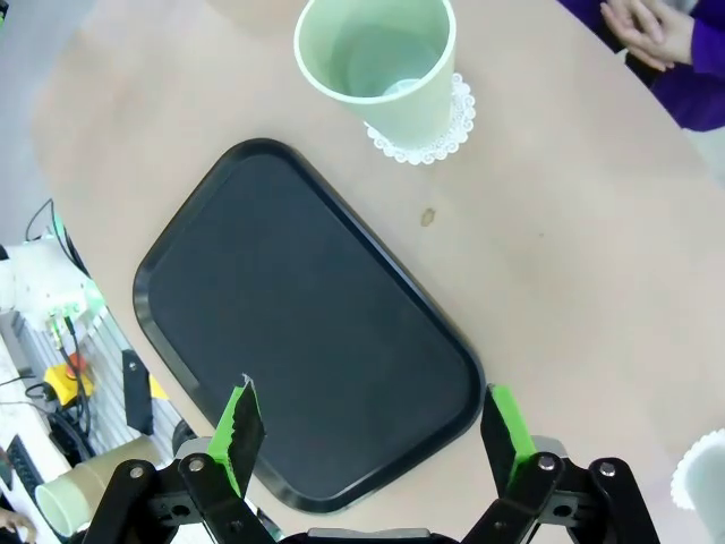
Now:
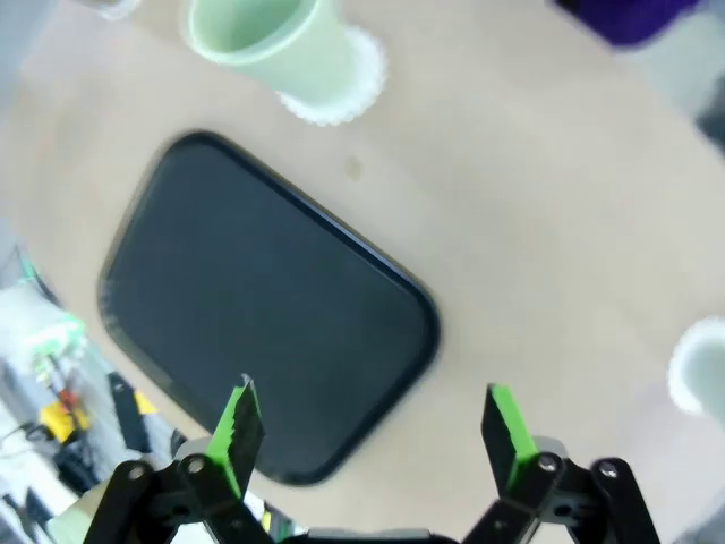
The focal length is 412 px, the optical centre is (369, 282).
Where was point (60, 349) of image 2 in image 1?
[78, 314]
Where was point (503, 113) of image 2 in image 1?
[582, 192]
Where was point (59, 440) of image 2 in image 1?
[60, 402]
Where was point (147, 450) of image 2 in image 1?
[149, 432]
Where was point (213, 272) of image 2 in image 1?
[261, 287]
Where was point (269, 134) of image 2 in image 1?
[344, 160]
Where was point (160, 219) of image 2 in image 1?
[213, 220]
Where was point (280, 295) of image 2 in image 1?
[326, 324]
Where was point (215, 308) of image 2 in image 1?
[256, 323]
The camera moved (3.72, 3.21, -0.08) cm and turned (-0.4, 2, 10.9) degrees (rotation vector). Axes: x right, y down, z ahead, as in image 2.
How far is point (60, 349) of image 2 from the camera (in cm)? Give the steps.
Same point in image 1: (78, 314)
Lens distortion: too large to triangulate
Estimated depth ≈ 60.6 cm
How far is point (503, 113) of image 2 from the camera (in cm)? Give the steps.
Same point in image 1: (582, 192)
Lens distortion: too large to triangulate
Estimated depth ≈ 31.3 cm
